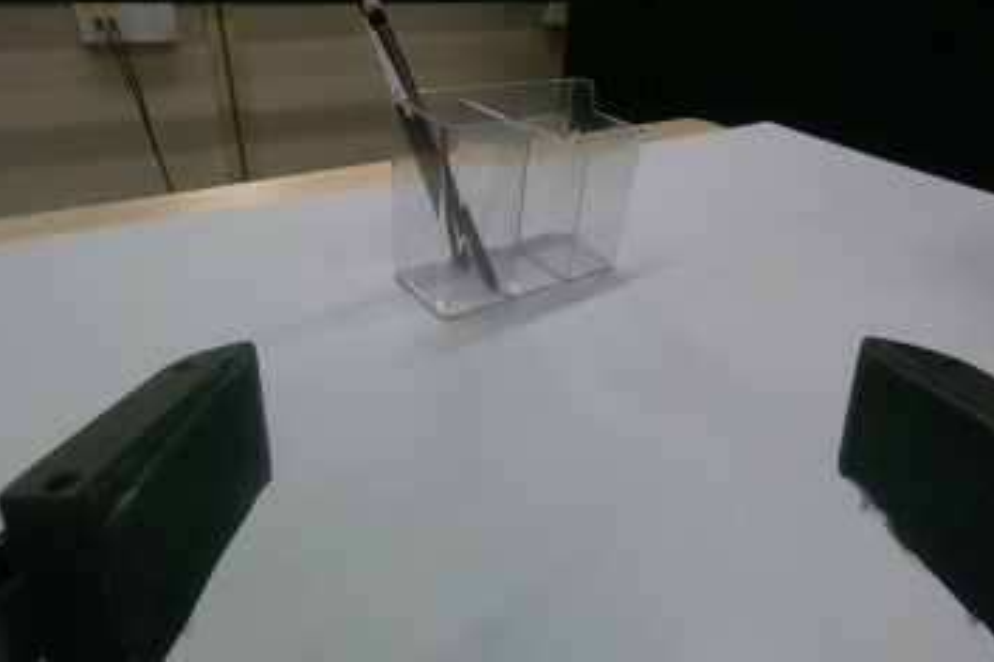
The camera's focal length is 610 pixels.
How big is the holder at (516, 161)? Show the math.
True size ≈ 13.2 cm
Opposite edges: (395, 202), (629, 193)
Size in pixels = √((629 − 395)² + (202 − 193)²) = 234 px
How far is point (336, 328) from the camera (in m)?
0.30
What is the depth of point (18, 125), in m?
1.15
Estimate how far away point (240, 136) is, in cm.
142.4
